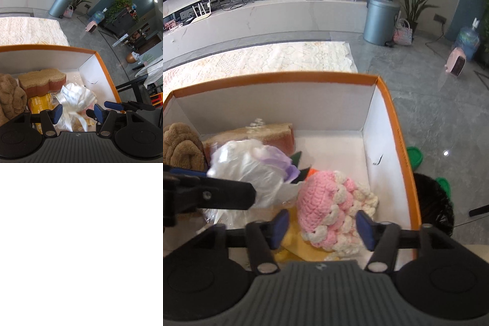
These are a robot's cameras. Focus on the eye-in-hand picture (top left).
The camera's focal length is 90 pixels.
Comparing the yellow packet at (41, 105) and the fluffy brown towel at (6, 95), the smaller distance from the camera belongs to the fluffy brown towel.
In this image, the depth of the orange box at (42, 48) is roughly 166 mm.
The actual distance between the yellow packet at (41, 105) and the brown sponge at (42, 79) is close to 55 mm.
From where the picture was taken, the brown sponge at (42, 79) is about 191 mm away.
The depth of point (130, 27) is 2473 mm.
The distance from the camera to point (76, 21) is 1555 mm.
